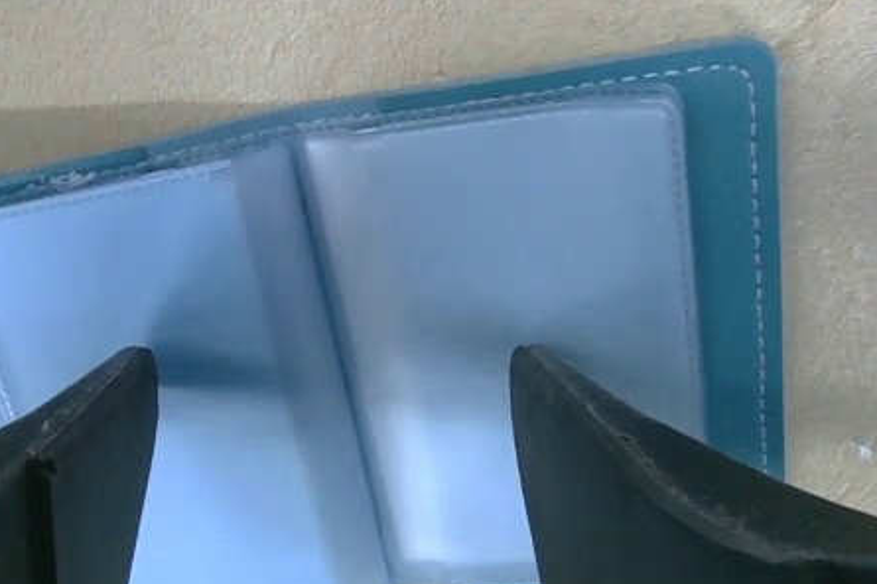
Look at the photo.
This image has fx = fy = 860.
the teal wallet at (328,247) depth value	15.0cm
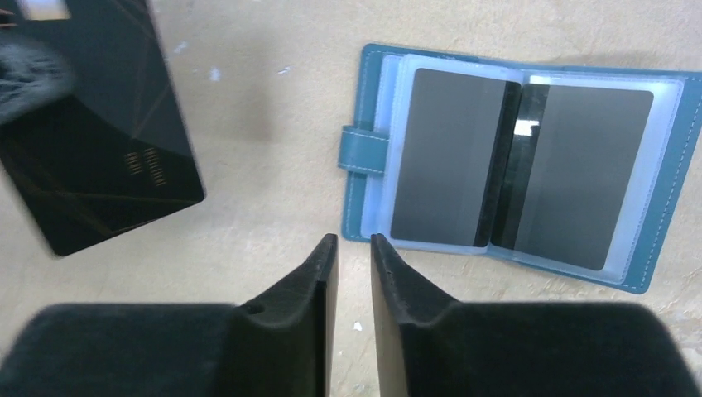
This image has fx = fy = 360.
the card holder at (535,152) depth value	17.4cm
